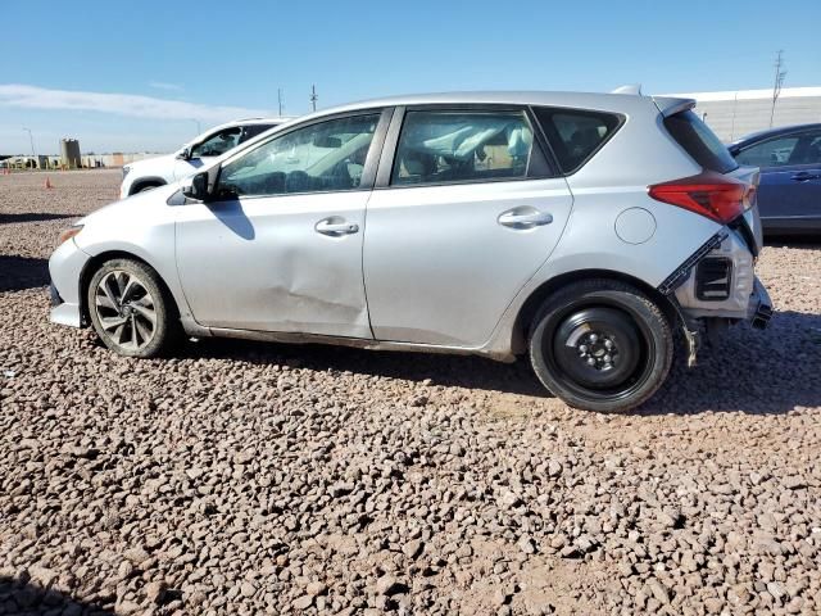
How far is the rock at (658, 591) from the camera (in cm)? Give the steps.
Opposite edges: (652, 578), (666, 604)
True span ≈ 10.6 cm
Span in the image = √((666 − 652)² + (604 − 578)²) = 30 px
Focal length ≈ 650 px
Depth = focal length × true span / span in the image = 650 × 10.6 / 30 = 229.7 cm
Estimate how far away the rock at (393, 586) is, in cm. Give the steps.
Opposite edges: (375, 585), (407, 585)
True span ≈ 11.2 cm
Span in the image = 407 − 375 = 32 px
Depth = focal length × true span / span in the image = 650 × 11.2 / 32 = 227.5 cm
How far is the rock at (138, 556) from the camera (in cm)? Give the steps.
Opposite edges: (127, 560), (147, 551)
True span ≈ 8.4 cm
Span in the image = √((147 − 127)² + (560 − 551)²) = 22 px
Depth = focal length × true span / span in the image = 650 × 8.4 / 22 = 248.2 cm
